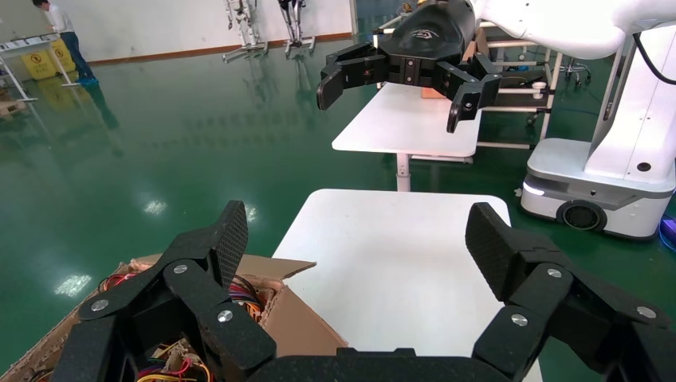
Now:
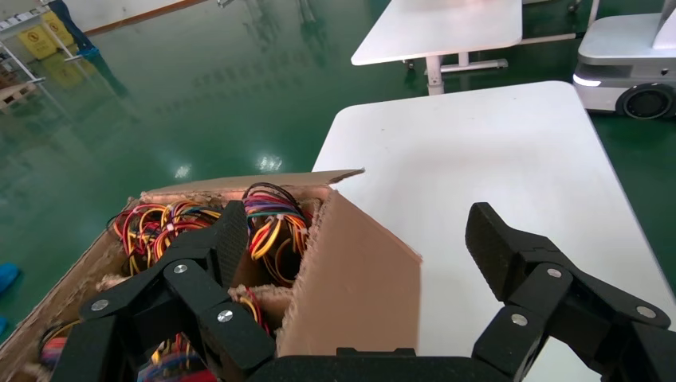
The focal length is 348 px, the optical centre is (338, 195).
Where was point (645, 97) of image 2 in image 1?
[579, 211]
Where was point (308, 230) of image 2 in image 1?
[261, 313]
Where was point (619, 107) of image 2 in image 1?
[559, 215]
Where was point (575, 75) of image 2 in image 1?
[524, 182]
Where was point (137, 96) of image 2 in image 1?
[127, 131]
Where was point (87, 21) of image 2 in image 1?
[93, 53]
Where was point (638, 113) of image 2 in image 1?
[574, 223]
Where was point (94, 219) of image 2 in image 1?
[55, 248]
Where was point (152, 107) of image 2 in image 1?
[140, 145]
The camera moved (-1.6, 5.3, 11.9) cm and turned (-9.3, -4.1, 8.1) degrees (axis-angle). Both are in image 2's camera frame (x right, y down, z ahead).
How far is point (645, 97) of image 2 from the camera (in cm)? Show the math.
Same point in image 1: (579, 211)
Lens distortion: small
Without the rotation = (579, 211) rotated by (9.3, 4.1, -8.1) degrees = (617, 115)
Disparity in x = 617 - 645 = -28 px
Pixels from centre = 617 - 338 = 279 px
Depth = (focal length * move right - pixels from centre * move ahead) / disparity = (348 * (-1.6) - 279 * 11.9) / (-28) = (-556.8 - 3320.1) / (-28) = -3876.9 / (-28) = 138.5 cm
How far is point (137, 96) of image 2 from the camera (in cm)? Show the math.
Same point in image 1: (127, 131)
Lens distortion: small
Without the rotation = (127, 131) rotated by (9.3, 4.1, -8.1) degrees = (142, 104)
Disparity in y = 104 - 96 = 8 px, too small to triangulate
Estimated depth ≈ 336.4 cm
